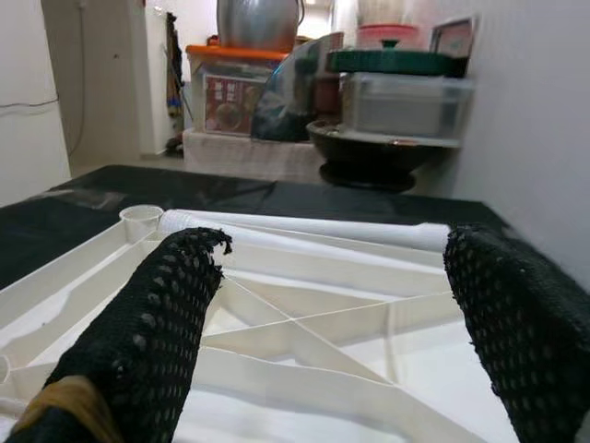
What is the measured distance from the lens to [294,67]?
46.83 inches

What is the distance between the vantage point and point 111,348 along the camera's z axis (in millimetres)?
56

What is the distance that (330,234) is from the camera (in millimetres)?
500

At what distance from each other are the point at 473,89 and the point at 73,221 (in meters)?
0.826

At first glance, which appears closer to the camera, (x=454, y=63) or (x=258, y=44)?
(x=454, y=63)

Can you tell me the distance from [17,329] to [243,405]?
200mm

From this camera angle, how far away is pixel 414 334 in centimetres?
33.4

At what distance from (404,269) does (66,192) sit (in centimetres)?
56.3

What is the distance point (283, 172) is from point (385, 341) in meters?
0.987

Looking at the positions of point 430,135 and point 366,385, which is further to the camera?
point 430,135

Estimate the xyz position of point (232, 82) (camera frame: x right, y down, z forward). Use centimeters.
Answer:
(-20.3, -43.5, 120.6)

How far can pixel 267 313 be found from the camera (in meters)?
0.331

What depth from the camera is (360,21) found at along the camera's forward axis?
139.4cm

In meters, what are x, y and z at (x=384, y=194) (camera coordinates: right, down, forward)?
(0.184, -0.049, 0.778)

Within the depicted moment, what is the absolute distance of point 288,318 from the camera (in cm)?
31.6

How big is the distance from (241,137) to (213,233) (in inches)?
47.55

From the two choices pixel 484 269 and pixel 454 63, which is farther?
pixel 454 63

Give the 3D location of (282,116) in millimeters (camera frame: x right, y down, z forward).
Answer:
(-44, -330, 1226)

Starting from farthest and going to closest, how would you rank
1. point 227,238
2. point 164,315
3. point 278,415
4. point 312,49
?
point 312,49 → point 278,415 → point 227,238 → point 164,315

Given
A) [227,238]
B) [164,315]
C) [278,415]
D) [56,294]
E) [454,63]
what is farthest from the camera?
[454,63]

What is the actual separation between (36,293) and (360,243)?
1.102ft

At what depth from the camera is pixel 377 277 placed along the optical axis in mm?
406

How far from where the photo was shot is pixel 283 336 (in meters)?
0.301
